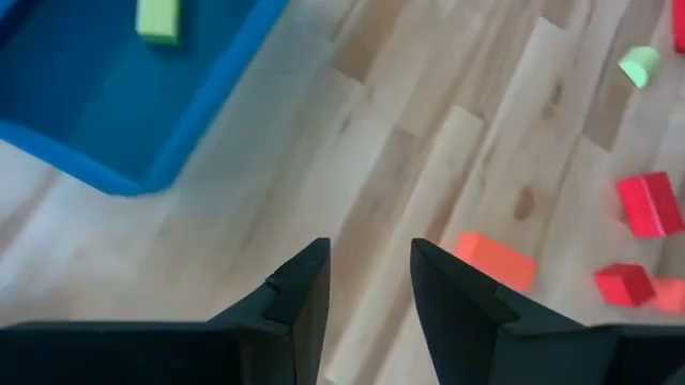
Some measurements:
If the wrist camera were rolled a full turn about its viewing axis before the shot, which side of the orange cube @ [510, 267] would the yellow-green block @ [157, 17] appear on, right or left?
A. left
B. right
A. left
With y growing downward, would a filter keeping objects whose y is smaller than the y of the yellow-green block @ [157, 17] keep the orange cube @ [510, 267]?
A. yes
B. no
B. no
Starting at the orange cube @ [510, 267] and applying the offset to the yellow-green block @ [157, 17] twice, on which side of the yellow-green block @ [157, 17] do you land, left or right?
A. right
B. left
B. left
